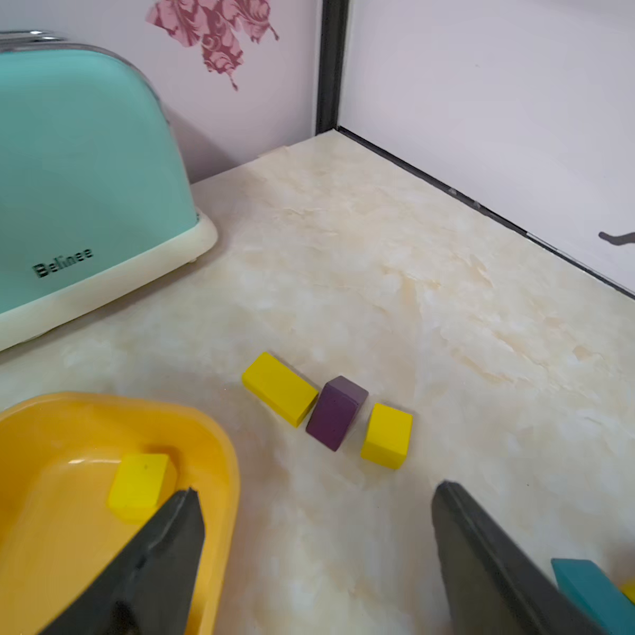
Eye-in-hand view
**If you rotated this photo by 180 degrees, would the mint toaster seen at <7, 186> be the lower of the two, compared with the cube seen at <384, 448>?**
Yes.

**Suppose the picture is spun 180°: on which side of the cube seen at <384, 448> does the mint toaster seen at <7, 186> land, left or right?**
Right.

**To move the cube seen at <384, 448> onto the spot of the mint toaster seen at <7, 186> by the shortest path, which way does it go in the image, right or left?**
Left.

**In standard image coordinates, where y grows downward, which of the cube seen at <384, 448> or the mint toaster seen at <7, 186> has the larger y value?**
The cube.

